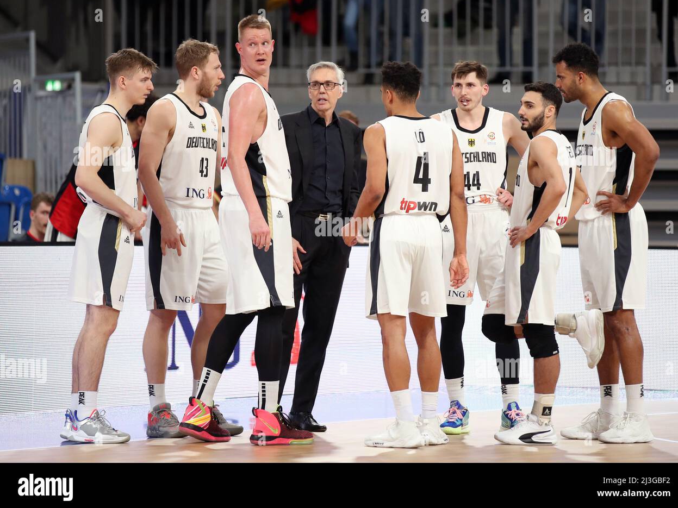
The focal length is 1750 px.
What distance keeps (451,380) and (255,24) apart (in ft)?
8.63

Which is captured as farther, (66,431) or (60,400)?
(60,400)

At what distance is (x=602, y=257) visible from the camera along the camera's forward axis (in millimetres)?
9691

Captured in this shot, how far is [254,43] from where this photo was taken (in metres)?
8.98

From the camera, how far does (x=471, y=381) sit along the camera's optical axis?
14224 millimetres

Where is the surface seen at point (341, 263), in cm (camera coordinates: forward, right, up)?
(1009, 2, -5)

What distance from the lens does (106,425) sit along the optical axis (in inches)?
363

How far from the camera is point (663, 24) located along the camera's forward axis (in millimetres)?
21113

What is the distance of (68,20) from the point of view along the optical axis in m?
25.6

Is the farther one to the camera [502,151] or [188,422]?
[502,151]

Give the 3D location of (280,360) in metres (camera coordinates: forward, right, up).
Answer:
(8.99, -0.30, -0.55)

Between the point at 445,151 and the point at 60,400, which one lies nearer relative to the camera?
the point at 445,151

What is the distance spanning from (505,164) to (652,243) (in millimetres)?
9327

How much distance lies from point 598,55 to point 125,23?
6282 mm

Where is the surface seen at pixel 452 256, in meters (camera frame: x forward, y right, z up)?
(10.27, 0.67, -0.01)

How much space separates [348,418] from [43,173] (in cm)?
1122

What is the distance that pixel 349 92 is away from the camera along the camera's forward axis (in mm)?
22812

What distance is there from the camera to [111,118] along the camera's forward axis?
947cm

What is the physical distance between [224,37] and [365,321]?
1099 centimetres

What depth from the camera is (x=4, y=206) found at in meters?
19.0

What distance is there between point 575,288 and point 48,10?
14207 mm
